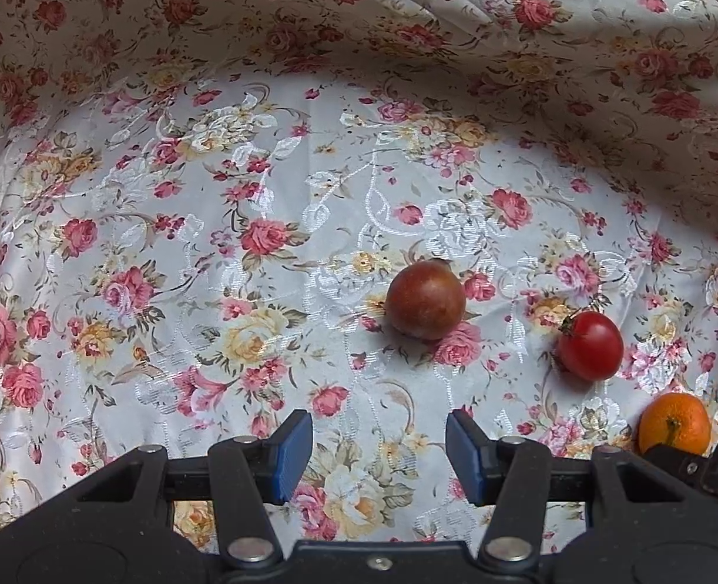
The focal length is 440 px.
<question>How do point column 241, row 467 and point column 142, row 426 compare, which is closer to the camera?</question>
<answer>Looks like point column 241, row 467.</answer>
<question>Quick one: depth of point column 79, row 473?</question>
<answer>Depth: 165 millimetres.</answer>
<question>Give me the depth of point column 275, row 251.</question>
<answer>Looks like 211 millimetres.</answer>
<question>What is the depth value of point column 258, row 340?</question>
<answer>Around 196 millimetres.</answer>
